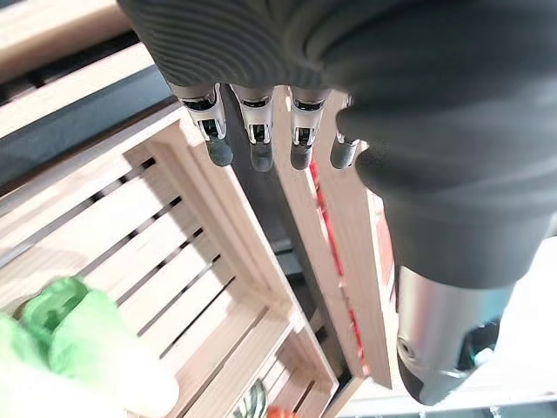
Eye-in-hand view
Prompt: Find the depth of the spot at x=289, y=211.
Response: 19.0 in

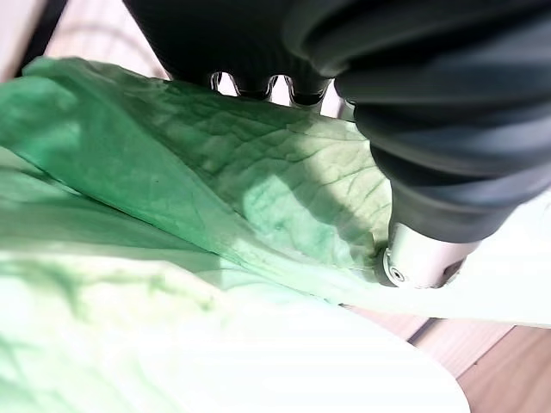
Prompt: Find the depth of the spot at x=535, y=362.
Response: 8.3 in

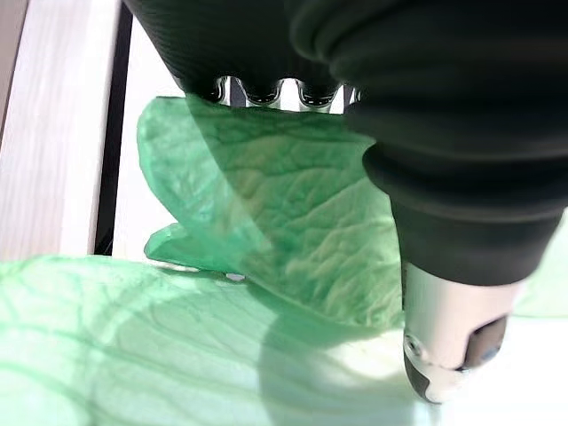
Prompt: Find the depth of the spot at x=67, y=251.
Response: 6.6 in

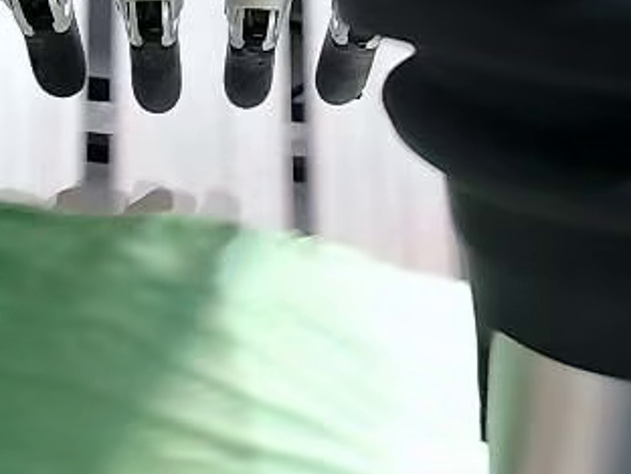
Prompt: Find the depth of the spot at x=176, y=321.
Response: 6.2 in

